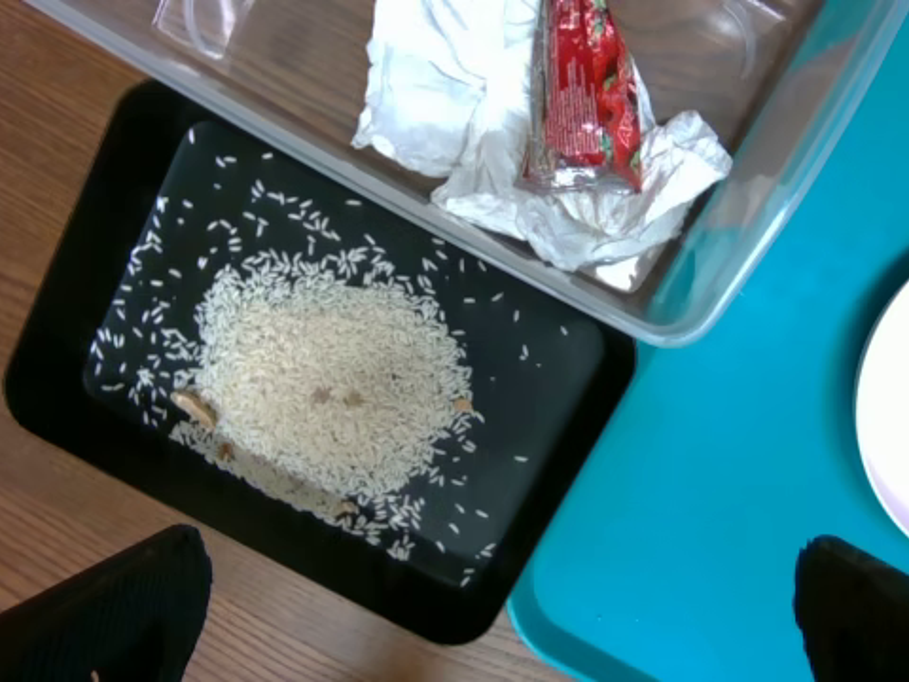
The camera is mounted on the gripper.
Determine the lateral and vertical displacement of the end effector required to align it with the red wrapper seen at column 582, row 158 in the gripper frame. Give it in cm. Right: 3.4 centimeters, up: 2.6 centimeters
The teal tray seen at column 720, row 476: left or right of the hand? Right
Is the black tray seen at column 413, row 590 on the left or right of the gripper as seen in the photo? Left
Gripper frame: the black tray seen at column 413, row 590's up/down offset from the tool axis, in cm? Down: 19.5 centimeters
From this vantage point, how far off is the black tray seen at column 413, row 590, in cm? 33.3 centimeters
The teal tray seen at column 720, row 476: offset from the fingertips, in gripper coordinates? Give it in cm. Right: 11.5 centimeters, down: 13.6 centimeters, forward: 19.2 centimeters
